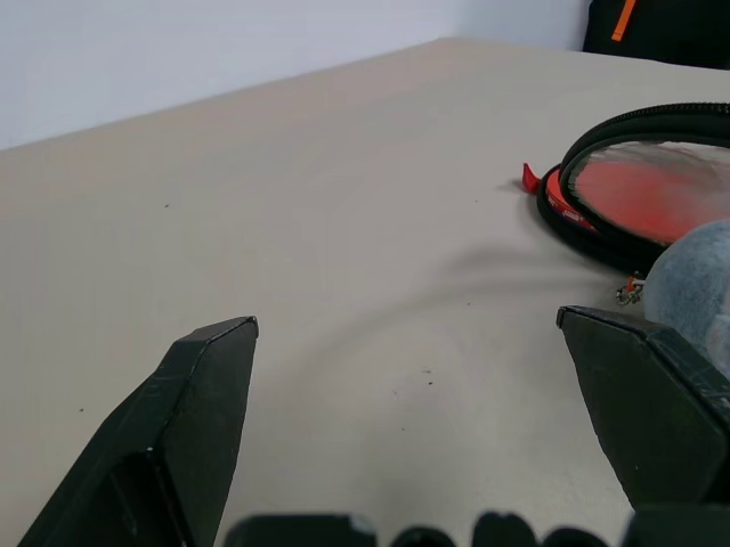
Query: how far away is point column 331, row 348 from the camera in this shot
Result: 8.2 inches.
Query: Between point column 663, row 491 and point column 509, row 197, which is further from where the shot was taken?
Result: Point column 509, row 197.
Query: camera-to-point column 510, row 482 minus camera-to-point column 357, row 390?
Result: -1.4 inches.
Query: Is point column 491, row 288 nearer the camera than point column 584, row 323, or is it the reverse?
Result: Point column 584, row 323.
